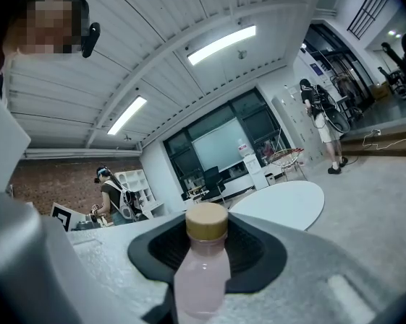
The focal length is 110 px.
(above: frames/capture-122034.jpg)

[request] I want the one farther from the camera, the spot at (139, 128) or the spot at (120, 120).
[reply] the spot at (139, 128)
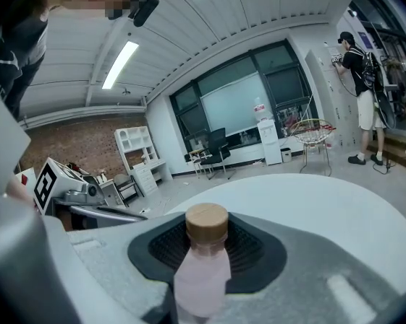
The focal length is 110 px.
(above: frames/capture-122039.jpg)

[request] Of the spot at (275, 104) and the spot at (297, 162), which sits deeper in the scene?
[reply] the spot at (275, 104)
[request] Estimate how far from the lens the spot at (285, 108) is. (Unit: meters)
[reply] around 1.87 m
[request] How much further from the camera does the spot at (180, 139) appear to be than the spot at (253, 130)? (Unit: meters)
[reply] around 0.87 m
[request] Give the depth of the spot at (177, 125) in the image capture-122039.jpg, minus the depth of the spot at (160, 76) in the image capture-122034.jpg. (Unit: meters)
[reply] 1.58 m
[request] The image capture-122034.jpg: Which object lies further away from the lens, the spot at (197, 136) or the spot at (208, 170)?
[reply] the spot at (197, 136)
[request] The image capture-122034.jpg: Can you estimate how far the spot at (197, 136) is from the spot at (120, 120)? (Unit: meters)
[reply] around 2.22 m
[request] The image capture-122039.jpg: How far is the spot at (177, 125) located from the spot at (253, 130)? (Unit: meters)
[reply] around 2.21 m
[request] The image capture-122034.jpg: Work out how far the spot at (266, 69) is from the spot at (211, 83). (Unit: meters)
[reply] around 1.63 m
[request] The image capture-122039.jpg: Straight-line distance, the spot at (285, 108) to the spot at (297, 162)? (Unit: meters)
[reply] around 1.22 m
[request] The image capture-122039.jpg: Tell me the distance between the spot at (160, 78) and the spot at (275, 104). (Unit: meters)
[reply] around 3.02 m
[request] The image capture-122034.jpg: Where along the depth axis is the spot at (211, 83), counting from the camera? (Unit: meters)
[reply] around 2.41 m
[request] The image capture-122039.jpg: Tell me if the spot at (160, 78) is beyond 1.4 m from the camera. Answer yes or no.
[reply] yes
